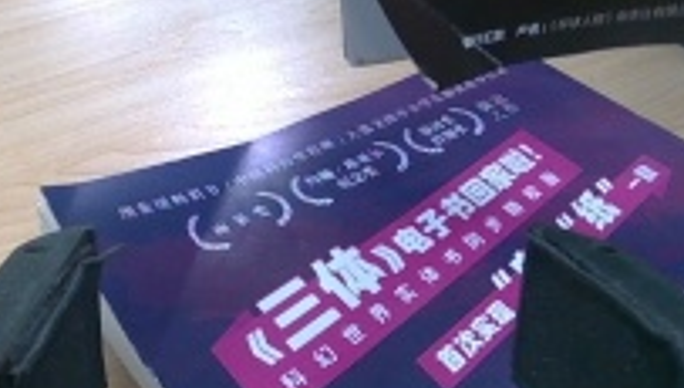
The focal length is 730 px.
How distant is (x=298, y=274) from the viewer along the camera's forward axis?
17.9 cm

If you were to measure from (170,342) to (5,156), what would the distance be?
0.13m

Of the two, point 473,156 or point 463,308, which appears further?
point 473,156

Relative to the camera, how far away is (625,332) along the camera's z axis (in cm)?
8.2

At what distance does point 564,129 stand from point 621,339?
168mm

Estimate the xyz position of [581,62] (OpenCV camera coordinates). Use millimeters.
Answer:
(103, -57, 344)

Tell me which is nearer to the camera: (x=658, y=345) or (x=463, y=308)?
(x=658, y=345)

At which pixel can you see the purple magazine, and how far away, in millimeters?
(463, 339), 172 millimeters

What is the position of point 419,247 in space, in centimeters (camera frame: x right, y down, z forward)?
(1.9, 1.4, 19.3)

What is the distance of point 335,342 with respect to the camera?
16.5cm

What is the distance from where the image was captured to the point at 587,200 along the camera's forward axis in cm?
21.8

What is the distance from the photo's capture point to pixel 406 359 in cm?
16.5

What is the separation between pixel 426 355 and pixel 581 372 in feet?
0.26

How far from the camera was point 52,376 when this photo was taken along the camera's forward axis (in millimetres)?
75

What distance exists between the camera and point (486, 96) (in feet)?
0.83

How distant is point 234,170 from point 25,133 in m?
0.10

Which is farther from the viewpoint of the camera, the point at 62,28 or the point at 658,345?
the point at 62,28

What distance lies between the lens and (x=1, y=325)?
7.1cm
